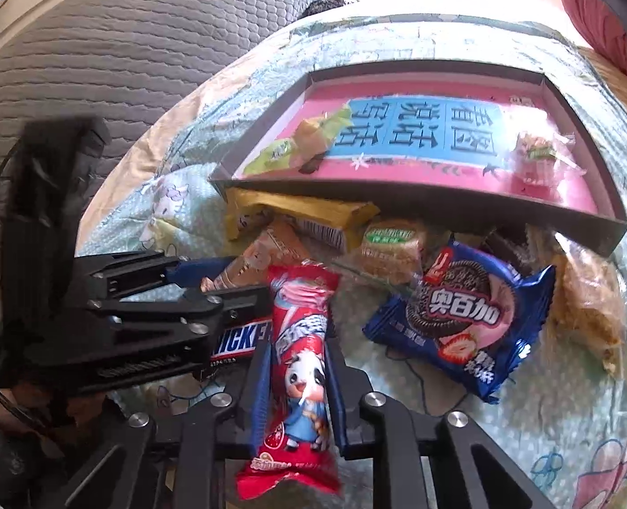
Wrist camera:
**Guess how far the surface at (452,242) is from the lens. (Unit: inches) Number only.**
5

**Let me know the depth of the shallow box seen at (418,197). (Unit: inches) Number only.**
5

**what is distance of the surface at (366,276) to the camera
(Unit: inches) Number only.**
5

